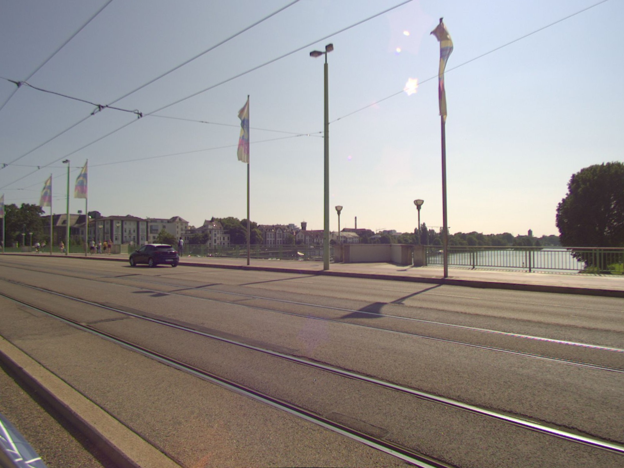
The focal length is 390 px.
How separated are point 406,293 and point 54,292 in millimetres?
9887

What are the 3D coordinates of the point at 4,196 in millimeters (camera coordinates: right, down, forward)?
(-52632, -6166, 66270)

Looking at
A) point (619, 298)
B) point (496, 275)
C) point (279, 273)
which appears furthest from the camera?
point (279, 273)

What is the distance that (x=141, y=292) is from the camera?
10.7m

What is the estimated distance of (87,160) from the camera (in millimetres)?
40863

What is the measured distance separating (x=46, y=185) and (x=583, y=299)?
183 feet

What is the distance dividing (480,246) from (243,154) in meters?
13.6

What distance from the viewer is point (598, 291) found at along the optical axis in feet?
37.5

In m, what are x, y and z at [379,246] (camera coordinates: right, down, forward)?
(4.13, 0.75, 23.78)

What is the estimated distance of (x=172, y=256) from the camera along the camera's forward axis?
23404 mm

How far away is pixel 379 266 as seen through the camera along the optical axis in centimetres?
2068

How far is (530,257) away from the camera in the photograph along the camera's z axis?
56.8 ft

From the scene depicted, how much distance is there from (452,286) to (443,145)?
5.32 meters

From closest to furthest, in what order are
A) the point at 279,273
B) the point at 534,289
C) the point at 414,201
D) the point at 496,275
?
the point at 534,289 < the point at 496,275 < the point at 279,273 < the point at 414,201

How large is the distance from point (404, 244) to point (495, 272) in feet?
18.2

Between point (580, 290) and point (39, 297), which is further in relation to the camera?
point (580, 290)

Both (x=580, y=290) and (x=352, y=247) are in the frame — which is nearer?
(x=580, y=290)

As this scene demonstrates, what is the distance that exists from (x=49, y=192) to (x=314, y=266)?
141ft

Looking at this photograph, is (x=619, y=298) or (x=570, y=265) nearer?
(x=619, y=298)

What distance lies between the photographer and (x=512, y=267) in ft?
58.6

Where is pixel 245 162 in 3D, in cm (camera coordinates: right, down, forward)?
(-388, -408, 2281)

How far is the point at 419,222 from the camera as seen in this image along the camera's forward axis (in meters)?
20.8

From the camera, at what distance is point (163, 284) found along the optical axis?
13145mm
